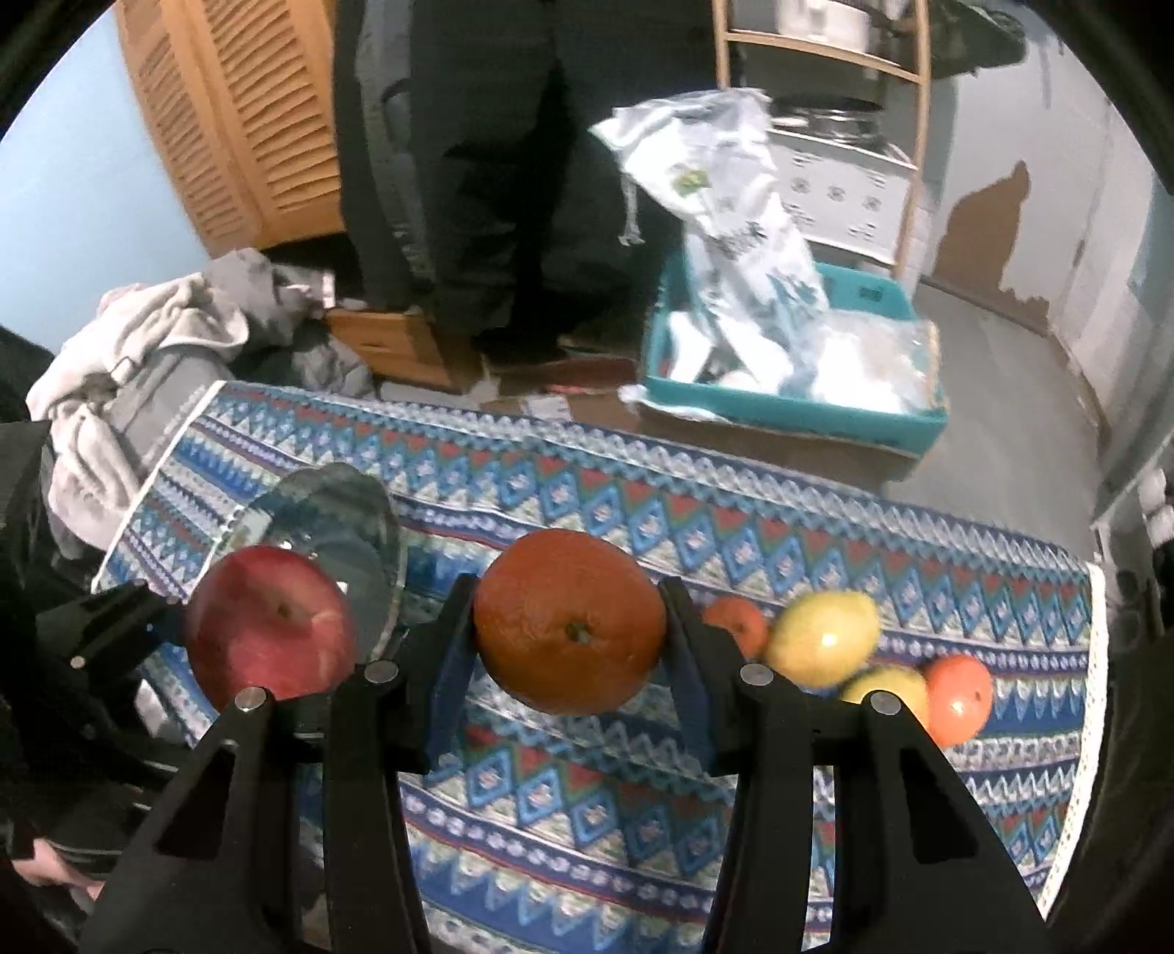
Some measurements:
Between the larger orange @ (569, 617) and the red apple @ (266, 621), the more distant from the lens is the red apple.
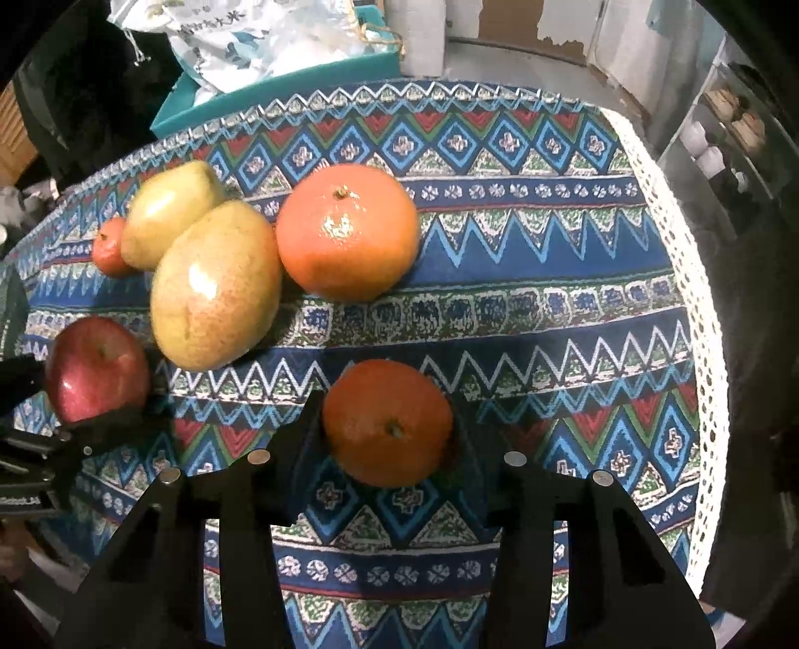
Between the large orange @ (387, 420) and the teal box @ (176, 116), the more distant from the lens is the teal box.
